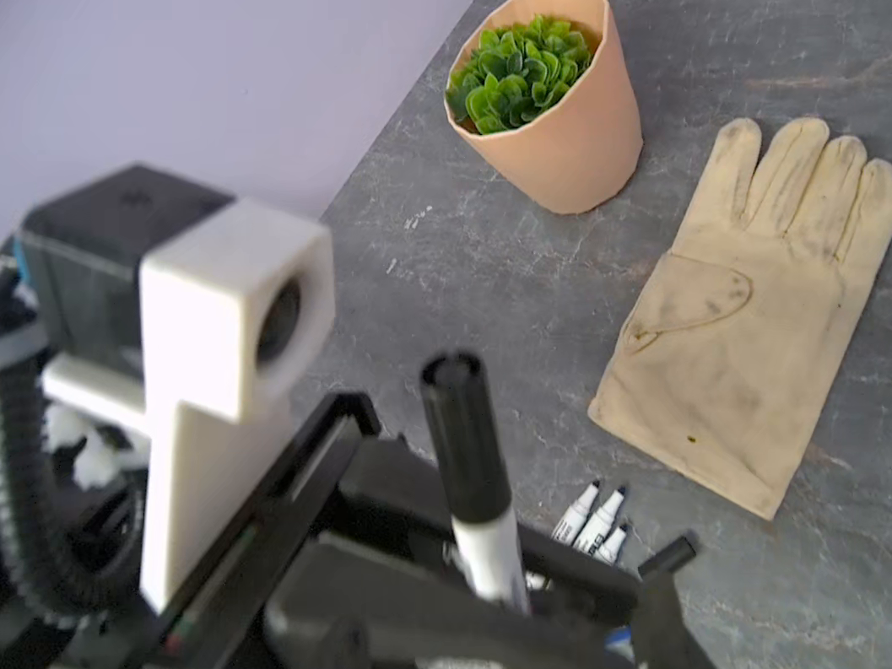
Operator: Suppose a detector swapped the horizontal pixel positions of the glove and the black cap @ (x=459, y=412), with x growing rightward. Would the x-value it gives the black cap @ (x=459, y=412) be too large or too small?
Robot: too large
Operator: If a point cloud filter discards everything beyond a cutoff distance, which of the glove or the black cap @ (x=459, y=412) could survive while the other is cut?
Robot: the black cap
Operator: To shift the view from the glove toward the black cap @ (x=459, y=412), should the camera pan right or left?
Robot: left
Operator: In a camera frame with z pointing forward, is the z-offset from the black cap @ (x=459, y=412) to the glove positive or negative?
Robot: positive
